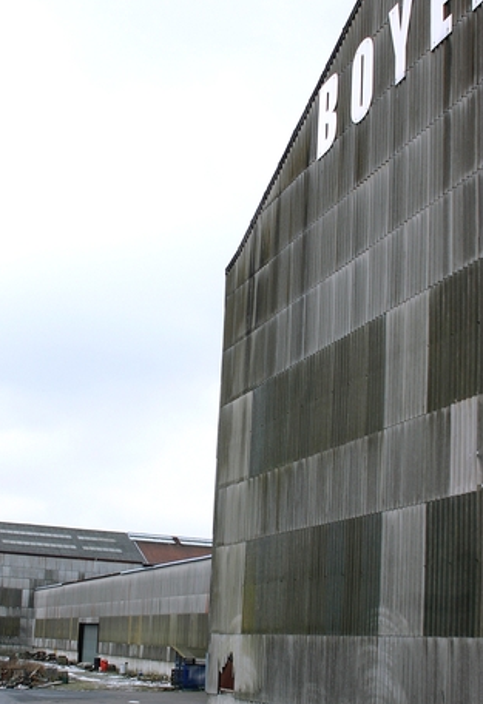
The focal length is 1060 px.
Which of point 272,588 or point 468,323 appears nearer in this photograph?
point 468,323

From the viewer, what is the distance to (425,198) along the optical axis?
20.7m

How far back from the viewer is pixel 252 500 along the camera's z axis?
1091 inches

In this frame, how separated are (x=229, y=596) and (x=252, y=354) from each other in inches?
262

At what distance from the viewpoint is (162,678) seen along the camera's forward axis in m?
60.9

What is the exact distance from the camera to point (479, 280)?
60.0 ft

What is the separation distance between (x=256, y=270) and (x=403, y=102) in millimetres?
8720

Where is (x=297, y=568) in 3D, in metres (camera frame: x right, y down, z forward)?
(1.30, 5.05, 24.52)

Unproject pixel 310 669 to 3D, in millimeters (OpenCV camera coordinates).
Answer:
(1537, 7013, 23228)

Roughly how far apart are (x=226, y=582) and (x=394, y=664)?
9.92m

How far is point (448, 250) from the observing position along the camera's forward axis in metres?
19.5

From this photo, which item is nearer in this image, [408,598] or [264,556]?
[408,598]

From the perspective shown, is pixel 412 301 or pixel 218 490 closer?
pixel 412 301

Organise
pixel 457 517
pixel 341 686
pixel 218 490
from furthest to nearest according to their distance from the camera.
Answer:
pixel 218 490 > pixel 341 686 > pixel 457 517

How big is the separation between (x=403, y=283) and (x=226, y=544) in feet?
36.9

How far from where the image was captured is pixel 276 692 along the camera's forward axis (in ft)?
81.4

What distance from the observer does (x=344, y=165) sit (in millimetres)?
24842

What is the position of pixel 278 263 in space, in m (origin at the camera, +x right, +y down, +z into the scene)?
(0.99, -2.37, 28.26)

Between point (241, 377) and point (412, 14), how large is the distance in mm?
11370

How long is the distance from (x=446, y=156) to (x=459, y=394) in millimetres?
4725

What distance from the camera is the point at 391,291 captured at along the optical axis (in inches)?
851

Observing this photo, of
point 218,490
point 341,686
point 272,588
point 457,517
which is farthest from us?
point 218,490

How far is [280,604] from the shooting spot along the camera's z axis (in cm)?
2517
